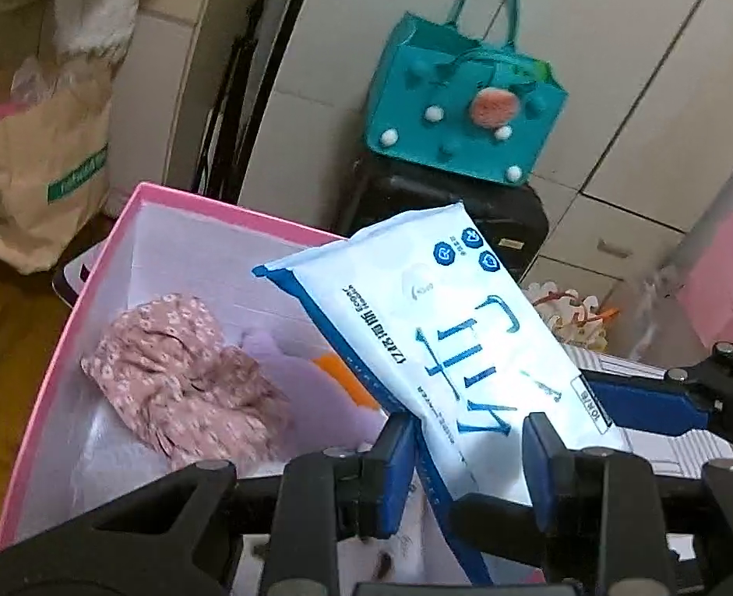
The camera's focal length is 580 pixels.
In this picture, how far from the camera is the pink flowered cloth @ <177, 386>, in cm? Approx. 25.2 cm.
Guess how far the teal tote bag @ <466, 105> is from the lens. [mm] Approx. 865 mm.
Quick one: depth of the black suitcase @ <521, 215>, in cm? Approx. 97.5 cm.
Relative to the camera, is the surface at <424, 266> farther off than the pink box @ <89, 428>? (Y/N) N.
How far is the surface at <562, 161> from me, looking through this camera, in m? Approx. 1.134 m.
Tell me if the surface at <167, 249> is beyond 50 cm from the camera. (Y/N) N.
